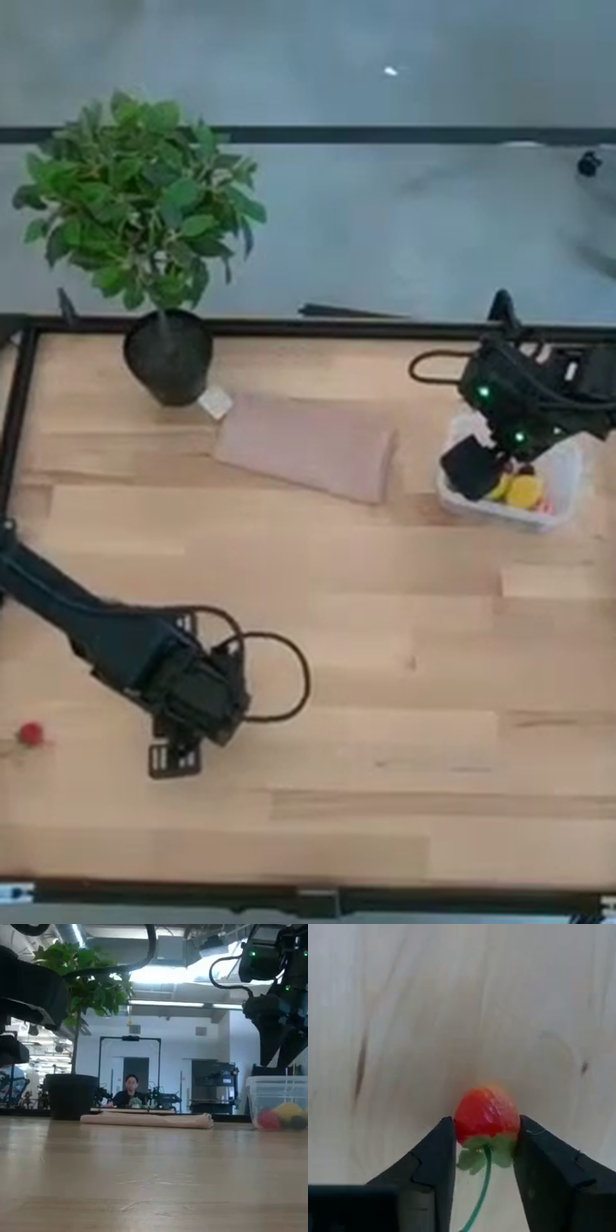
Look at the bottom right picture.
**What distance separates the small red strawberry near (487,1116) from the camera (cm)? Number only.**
9.1

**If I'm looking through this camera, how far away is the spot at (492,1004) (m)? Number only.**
0.104

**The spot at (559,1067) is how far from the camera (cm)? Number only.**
11.1

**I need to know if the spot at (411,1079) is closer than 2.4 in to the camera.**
No

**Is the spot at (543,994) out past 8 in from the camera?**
No

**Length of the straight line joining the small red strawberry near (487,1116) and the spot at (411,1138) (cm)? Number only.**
3.5

